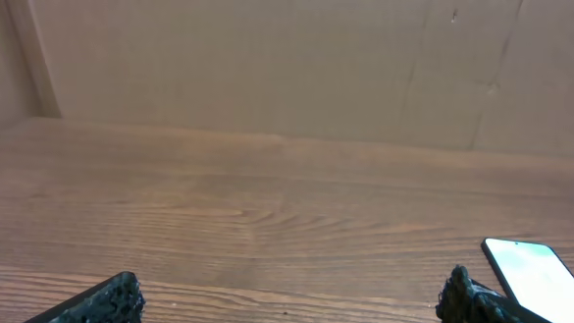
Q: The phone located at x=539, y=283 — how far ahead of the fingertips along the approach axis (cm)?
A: Approx. 16.7 centimetres.
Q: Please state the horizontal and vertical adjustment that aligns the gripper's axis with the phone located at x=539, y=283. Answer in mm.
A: Shift 244 millimetres right and 163 millimetres down.
